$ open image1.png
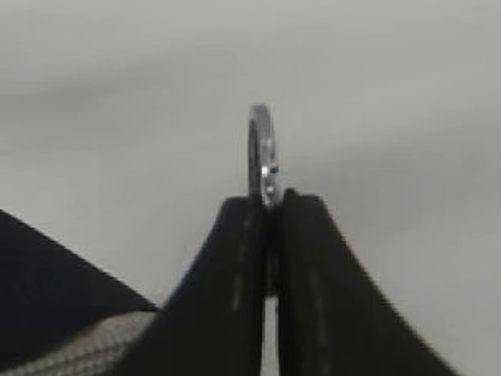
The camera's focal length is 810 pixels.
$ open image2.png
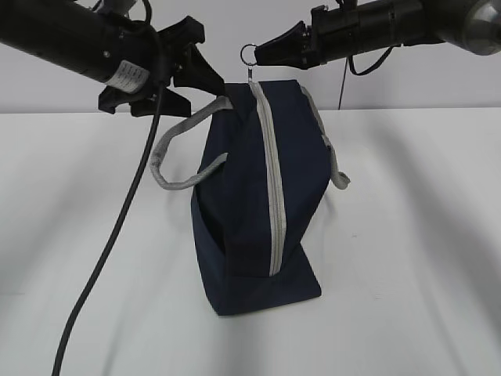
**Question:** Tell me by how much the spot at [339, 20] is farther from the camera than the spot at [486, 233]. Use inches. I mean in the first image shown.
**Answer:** about 5.0 inches

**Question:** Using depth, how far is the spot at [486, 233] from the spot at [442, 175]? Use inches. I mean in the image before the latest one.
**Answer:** about 1.7 inches

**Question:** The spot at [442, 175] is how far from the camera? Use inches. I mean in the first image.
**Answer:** about 16.4 inches

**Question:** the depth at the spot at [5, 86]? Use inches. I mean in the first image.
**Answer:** about 20.5 inches

